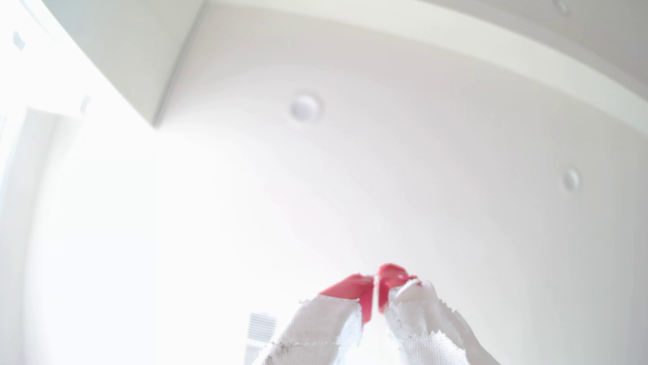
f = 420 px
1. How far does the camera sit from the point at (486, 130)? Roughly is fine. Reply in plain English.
Looking through the camera, the point at (486, 130) is about 33 inches away.
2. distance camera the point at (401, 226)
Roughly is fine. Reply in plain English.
The distance between the lens and the point at (401, 226) is 31 inches.
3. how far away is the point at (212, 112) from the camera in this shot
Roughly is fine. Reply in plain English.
The picture puts the point at (212, 112) at a depth of 31 inches.
